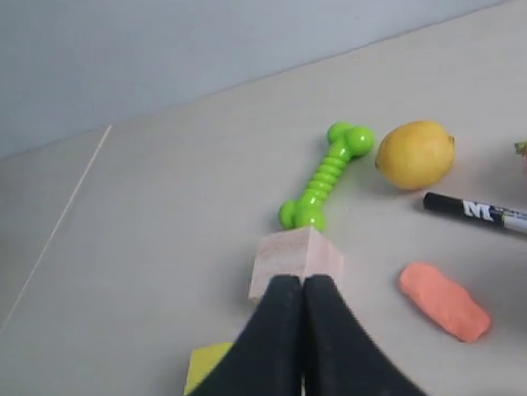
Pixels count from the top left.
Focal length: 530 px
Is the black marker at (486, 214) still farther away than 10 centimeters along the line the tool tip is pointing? Yes.
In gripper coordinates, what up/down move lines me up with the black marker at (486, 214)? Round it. Down: 4 inches.
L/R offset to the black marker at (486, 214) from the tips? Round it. Right: 6 inches.
